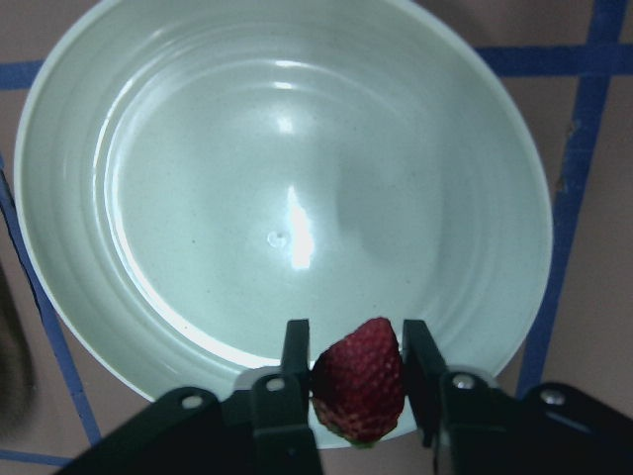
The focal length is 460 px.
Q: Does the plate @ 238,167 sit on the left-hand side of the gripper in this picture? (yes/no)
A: Yes.
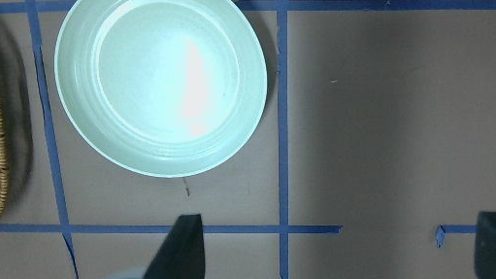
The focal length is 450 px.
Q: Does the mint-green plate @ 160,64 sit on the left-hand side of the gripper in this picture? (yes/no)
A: Yes.
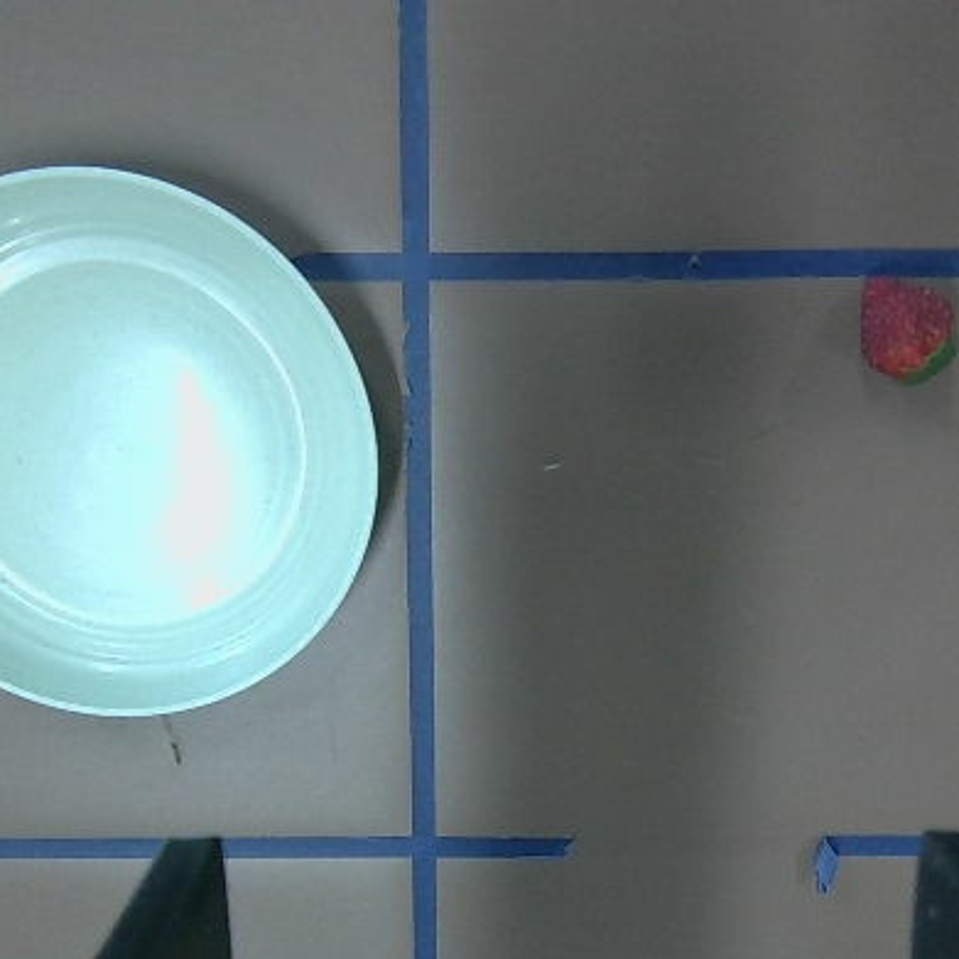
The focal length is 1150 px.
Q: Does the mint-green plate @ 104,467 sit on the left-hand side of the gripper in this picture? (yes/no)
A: Yes.
